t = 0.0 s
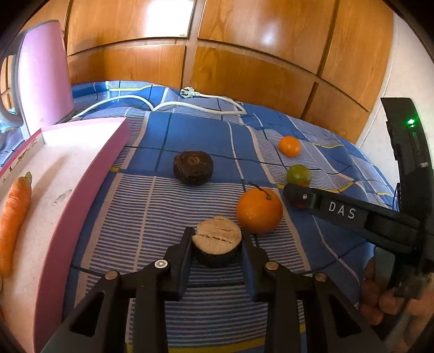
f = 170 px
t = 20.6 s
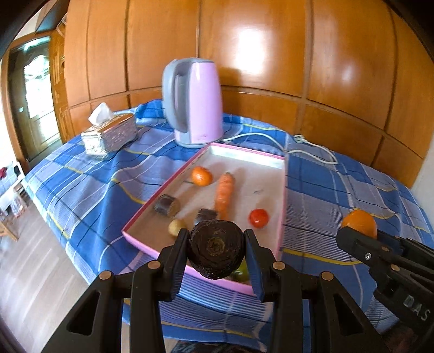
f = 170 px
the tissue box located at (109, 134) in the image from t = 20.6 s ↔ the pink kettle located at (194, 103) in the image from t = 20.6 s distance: 25.7cm
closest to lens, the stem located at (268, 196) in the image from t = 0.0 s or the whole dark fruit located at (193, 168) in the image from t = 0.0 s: The stem
